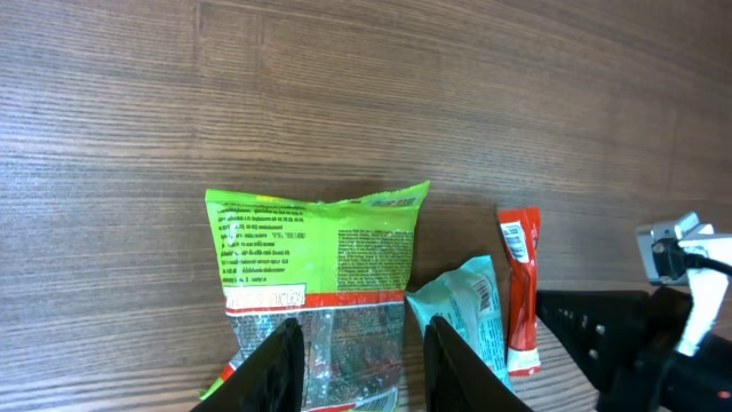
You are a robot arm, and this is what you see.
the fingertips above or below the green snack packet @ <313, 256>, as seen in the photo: below
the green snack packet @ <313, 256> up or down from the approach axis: down
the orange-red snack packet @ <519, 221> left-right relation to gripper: right
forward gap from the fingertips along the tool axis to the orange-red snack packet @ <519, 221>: 19.1 cm
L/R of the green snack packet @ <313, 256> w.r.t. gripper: left
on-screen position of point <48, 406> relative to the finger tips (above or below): below
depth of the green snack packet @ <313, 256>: 22.3 cm
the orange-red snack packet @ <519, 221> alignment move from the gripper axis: 12.3 cm to the right and 6.9 cm down
